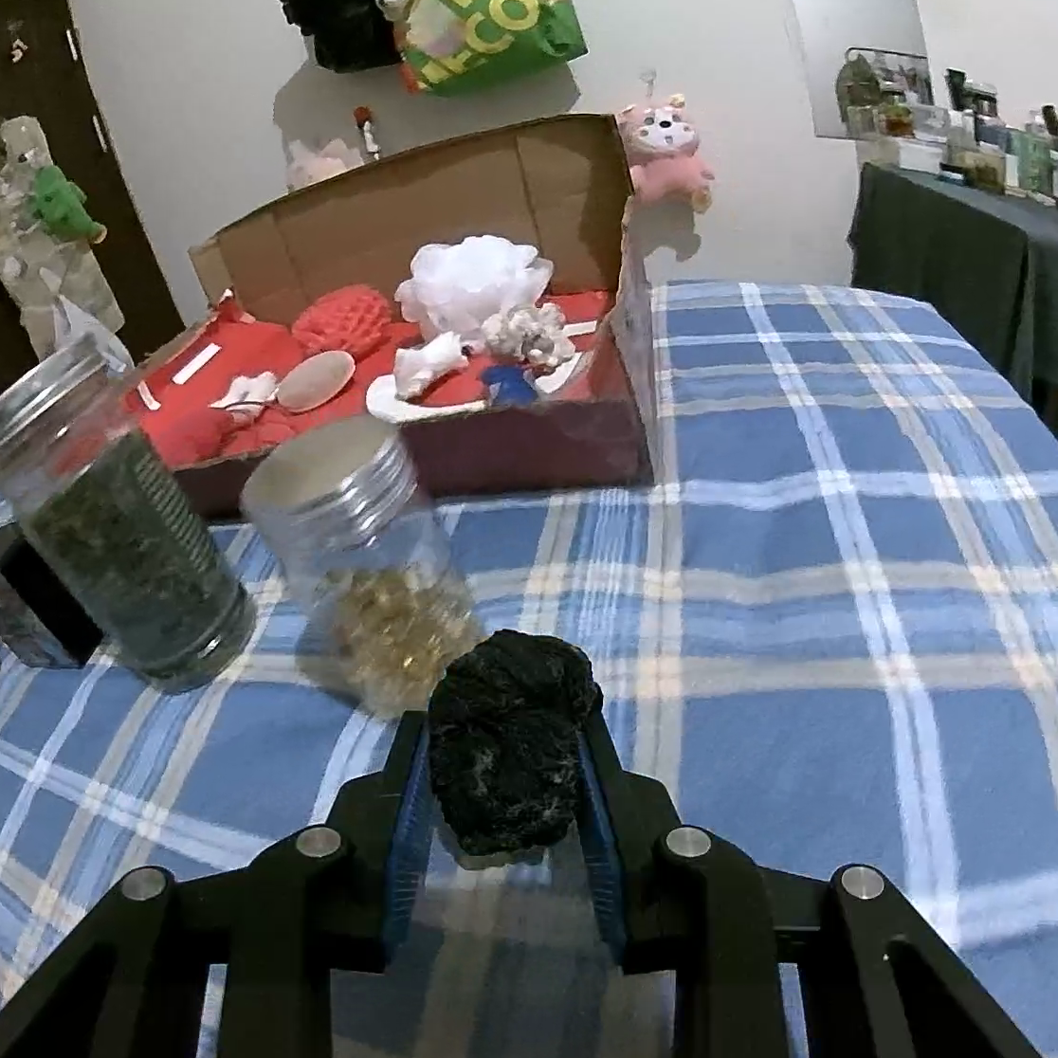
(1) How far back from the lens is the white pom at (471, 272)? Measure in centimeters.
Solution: 32.5 cm
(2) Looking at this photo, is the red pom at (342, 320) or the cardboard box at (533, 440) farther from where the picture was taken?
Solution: the red pom
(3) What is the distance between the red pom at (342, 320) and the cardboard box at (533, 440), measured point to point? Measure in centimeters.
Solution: 24.2 cm
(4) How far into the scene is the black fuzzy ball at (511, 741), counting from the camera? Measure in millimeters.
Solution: 101 mm
